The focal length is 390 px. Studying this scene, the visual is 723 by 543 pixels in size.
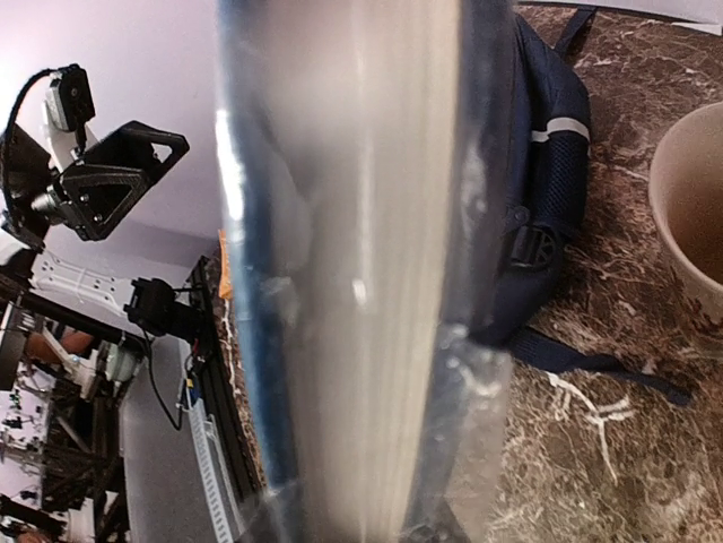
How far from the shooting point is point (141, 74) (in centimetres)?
59.4

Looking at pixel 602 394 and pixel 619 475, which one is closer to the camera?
pixel 619 475

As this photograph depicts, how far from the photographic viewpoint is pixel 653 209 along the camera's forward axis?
0.119m

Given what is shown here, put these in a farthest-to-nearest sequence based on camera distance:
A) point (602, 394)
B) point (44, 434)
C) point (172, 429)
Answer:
point (44, 434)
point (172, 429)
point (602, 394)

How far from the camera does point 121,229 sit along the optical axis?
72.7 centimetres

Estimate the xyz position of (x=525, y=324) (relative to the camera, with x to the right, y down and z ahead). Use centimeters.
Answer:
(13.6, 4.1, 28.0)

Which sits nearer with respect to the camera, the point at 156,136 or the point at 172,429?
the point at 156,136

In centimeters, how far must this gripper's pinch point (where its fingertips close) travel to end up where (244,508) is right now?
42.3

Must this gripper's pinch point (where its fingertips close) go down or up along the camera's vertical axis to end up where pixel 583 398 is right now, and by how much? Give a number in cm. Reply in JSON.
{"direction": "down", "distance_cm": 3.6}

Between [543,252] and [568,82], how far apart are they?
139mm

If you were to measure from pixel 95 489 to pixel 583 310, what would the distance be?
399.5 cm

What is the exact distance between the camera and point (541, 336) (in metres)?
0.266

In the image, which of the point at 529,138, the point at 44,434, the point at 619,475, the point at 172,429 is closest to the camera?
the point at 619,475

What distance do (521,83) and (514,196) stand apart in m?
0.097

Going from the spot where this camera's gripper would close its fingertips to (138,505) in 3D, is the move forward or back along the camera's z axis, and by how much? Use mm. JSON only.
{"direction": "back", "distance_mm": 33}

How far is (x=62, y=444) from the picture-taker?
8.652ft

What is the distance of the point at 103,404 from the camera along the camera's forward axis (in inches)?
130.71

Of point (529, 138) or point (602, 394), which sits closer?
point (602, 394)

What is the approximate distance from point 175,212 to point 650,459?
857 mm

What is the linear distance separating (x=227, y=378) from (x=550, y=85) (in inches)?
21.71

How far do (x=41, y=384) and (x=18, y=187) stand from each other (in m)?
3.768

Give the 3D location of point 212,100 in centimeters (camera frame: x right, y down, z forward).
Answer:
(-27.4, -34.1, 68.5)

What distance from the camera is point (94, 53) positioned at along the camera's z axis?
527 mm

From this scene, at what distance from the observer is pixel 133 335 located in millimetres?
869

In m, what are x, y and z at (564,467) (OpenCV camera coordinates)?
(0.145, 0.133, 0.213)

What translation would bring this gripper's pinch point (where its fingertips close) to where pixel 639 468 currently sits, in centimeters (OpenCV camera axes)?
(18.4, 7.3, 8.3)

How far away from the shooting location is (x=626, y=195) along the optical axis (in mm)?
252
